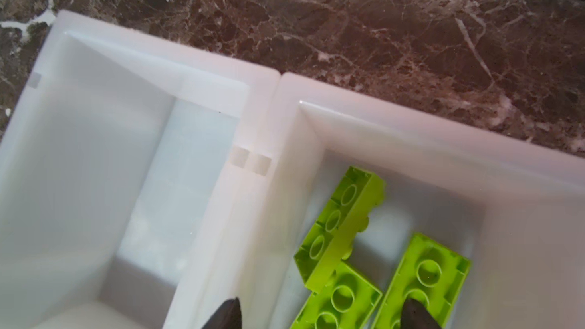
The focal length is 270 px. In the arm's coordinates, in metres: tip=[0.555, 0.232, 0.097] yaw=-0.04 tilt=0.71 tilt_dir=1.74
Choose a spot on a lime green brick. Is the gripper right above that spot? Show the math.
Lime green brick: pixel (335, 314)
Going straight down, the gripper lands at: (336, 281)
Offset right in the image ≈ 0.000 m
Offset up in the image ≈ -0.016 m
Image right, in the arm's axes = (cos(yaw), sin(yaw)) = (cos(-0.04), sin(-0.04)) = (0.999, -0.040)
Image up, in the arm's axes = (-sin(yaw), cos(yaw)) = (0.040, 0.999)
Move = offset right * image right + offset up * image up = 0.000 * (0.999, -0.040) + (-0.016) * (0.040, 0.999) = (-0.001, -0.016) m
New position = tip + move = (0.555, 0.232) + (-0.001, -0.016) = (0.554, 0.216) m
Distance to move = sqrt((-0.001)^2 + (-0.016)^2) = 0.016 m
Lined up (within 0.02 m)? 0.016 < 0.02, so yes
